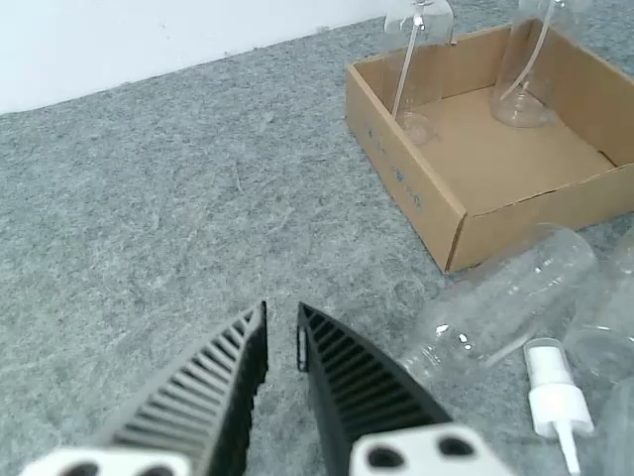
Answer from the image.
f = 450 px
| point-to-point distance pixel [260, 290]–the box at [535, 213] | 6.6 in |
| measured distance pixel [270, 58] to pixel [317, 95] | 3.4 in |
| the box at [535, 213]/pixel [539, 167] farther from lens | pixel [539, 167] |
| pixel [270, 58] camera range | 18.0 in |
